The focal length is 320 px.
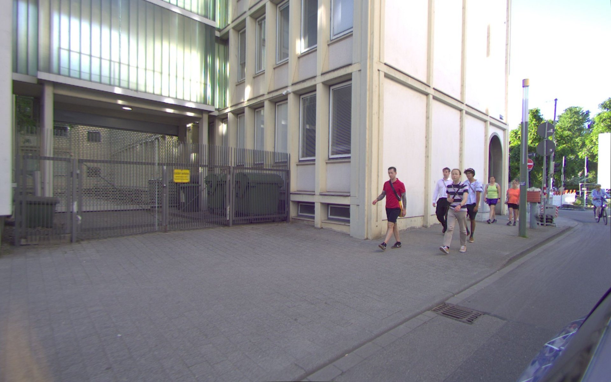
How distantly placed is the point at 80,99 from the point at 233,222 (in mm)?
7704

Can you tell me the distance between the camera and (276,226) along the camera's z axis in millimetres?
8915

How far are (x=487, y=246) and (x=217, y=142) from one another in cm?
1078

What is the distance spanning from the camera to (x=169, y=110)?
39.2 feet

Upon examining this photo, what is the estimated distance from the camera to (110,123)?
42.6 ft

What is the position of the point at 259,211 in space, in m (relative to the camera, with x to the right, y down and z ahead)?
(-1.21, 0.67, 9.23)

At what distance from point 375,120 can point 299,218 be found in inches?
146

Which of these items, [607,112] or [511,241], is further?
[607,112]

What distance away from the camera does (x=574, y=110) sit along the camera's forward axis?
223ft

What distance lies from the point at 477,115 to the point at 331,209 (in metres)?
8.14

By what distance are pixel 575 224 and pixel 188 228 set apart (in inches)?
579

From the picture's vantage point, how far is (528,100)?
30.2 ft

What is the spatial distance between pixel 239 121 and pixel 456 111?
832 cm

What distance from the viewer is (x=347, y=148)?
8738 mm

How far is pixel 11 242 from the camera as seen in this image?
18.9 feet

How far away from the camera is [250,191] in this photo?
9008 mm

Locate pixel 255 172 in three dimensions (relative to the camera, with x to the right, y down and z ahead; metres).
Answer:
(-1.33, -0.40, 9.04)

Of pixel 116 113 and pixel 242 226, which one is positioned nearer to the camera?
pixel 242 226

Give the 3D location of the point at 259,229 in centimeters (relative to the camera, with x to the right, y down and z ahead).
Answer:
(-110, 106, 825)

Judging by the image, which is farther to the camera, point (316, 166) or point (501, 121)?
point (501, 121)

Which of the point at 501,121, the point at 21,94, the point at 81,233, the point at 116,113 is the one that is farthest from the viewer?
the point at 501,121

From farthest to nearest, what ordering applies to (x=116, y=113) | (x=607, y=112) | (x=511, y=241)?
(x=607, y=112)
(x=116, y=113)
(x=511, y=241)

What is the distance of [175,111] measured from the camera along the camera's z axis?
12.1 meters
